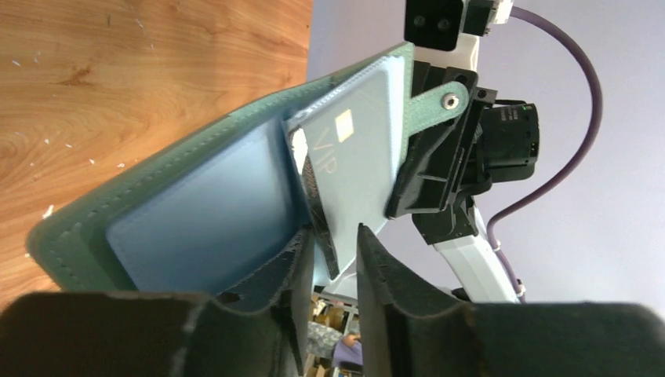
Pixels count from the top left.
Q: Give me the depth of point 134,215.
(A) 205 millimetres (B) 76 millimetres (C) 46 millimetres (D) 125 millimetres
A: (B)
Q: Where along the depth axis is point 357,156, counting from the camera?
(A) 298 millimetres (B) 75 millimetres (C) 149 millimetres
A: (C)
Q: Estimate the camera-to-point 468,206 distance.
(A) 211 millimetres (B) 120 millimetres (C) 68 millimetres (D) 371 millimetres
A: (D)
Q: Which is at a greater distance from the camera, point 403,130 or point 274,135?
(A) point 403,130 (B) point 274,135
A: (A)
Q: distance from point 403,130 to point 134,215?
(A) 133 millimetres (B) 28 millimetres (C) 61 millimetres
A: (A)
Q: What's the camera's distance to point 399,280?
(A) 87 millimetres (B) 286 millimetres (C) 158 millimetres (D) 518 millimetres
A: (A)
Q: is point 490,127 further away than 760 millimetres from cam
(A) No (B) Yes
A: (A)
